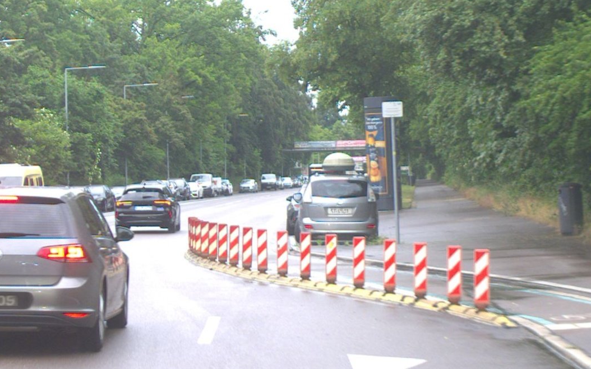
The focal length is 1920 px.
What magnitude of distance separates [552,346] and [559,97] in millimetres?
15873

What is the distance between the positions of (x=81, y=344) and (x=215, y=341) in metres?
2.75

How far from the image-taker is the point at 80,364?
1594 cm

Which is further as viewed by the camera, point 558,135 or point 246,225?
point 558,135

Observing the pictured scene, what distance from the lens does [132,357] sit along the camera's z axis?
54.5ft

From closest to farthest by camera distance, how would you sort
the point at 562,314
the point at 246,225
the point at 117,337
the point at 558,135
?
the point at 117,337
the point at 562,314
the point at 246,225
the point at 558,135

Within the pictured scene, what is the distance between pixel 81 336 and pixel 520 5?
69.8 feet

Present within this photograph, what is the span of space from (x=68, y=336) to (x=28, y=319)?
37cm

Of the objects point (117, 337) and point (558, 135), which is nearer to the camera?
point (117, 337)

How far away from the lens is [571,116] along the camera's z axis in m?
33.3

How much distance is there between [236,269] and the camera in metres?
30.3

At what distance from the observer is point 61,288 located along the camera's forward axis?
15311 millimetres

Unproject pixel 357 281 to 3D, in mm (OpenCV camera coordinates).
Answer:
(891, 1391, 27641)

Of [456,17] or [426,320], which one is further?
[456,17]

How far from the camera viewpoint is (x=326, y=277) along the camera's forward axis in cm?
2598

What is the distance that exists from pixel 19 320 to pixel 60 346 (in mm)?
574

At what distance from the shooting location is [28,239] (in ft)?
50.0

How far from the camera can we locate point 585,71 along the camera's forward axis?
108 feet

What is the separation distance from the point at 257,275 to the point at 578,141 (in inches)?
306

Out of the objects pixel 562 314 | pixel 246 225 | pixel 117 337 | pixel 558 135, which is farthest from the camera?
pixel 558 135

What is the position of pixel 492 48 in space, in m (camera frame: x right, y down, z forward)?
(3.58, -2.46, 35.26)

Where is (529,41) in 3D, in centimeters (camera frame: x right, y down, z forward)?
(427, -260, 3549)

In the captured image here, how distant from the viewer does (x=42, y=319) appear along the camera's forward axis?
1520 cm
